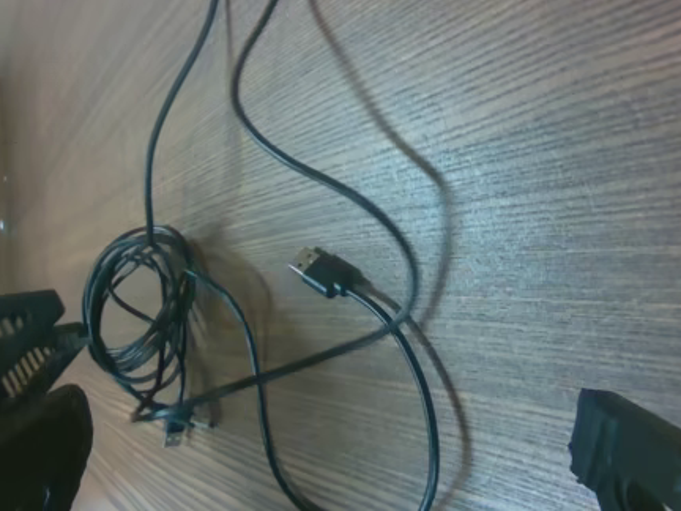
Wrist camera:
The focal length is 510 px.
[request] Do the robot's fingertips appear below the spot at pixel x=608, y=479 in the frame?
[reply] no
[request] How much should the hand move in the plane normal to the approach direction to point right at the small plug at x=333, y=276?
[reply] 4 mm left / 38 mm down
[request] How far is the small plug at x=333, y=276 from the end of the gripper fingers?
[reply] 122 mm
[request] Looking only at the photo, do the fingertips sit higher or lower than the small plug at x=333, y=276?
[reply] lower
